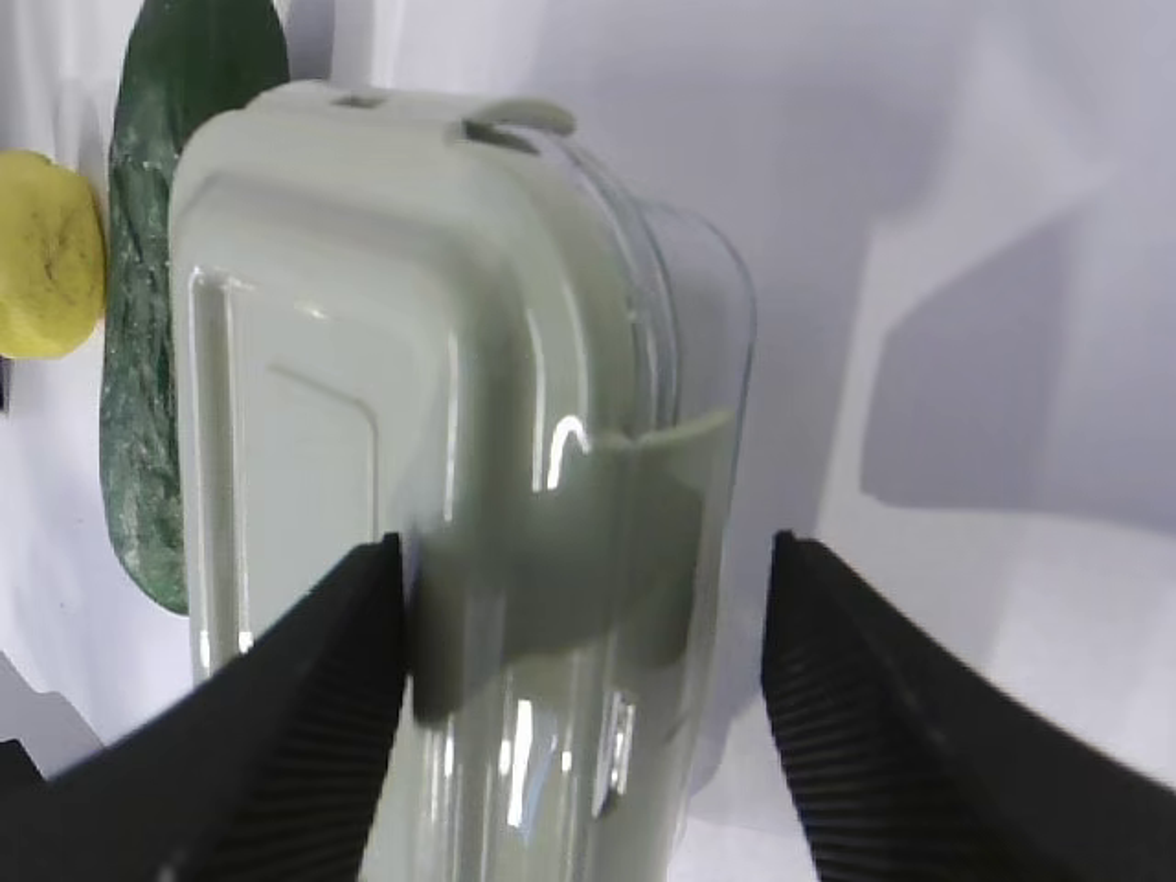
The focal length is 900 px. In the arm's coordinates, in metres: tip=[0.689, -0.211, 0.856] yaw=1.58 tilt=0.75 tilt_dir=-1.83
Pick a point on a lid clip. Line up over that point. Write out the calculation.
Lid clip: pixel (607, 469)
Where the gripper would land: (583, 595)
Error right in the image ≈ 0.013 m
Error up in the image ≈ 0.024 m
Image right, in the arm's axes = (cos(yaw), sin(yaw)) = (cos(1.58), sin(1.58)) = (-0.009, 1.000)
Image up, in the arm's axes = (-sin(yaw), cos(yaw)) = (-1.000, -0.009)
Move = error right × image right + error up × image up = 0.013 × (-0.009, 1.000) + 0.024 × (-1.000, -0.009) = (-0.024, 0.013) m
Target = tip + move = (0.689, -0.211) + (-0.024, 0.013) = (0.665, -0.198) m
Distance to move = √((-0.024)² + 0.013²) = 0.027 m
Lined up before the move (within 0.02 m)? 0.027 ≥ 0.02, so no
